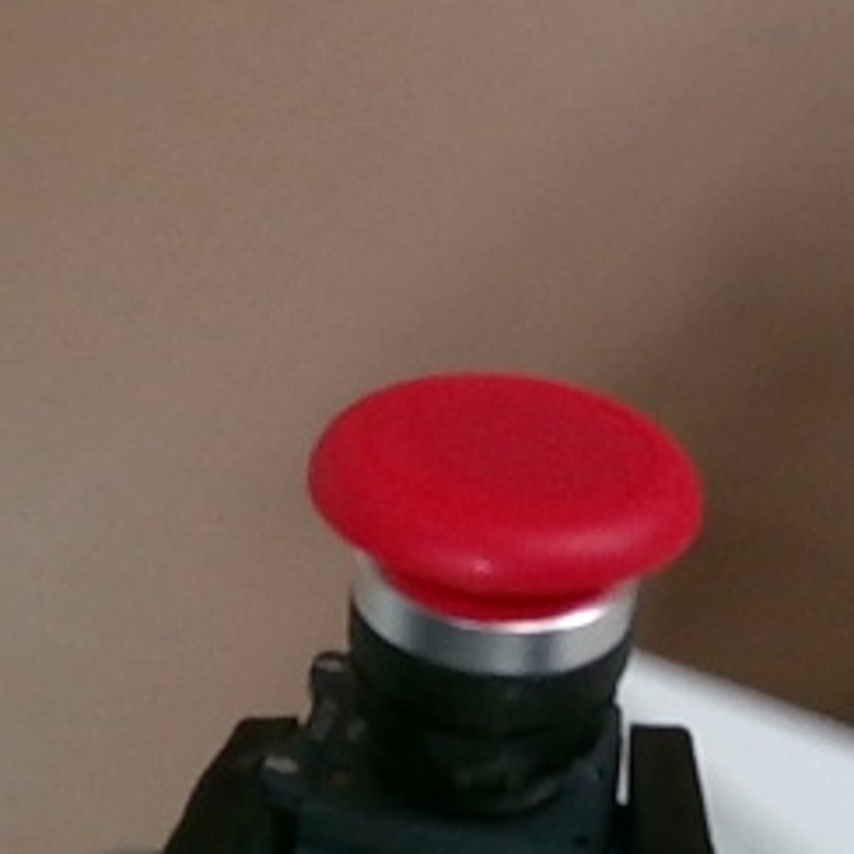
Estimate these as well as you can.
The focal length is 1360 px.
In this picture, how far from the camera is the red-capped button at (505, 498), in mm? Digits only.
124
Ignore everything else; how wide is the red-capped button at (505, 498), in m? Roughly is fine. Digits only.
0.04
